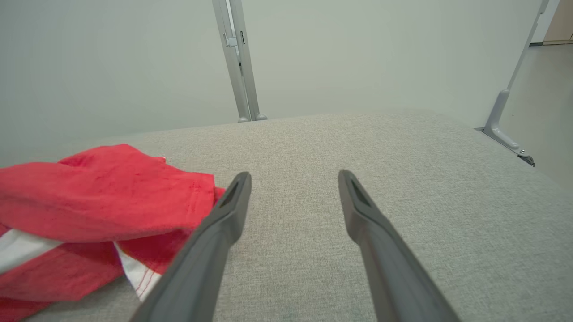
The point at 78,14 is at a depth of 550 millimetres.
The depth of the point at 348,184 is 98 millimetres.
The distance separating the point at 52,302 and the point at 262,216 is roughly 184 millimetres.
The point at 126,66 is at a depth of 634 millimetres.
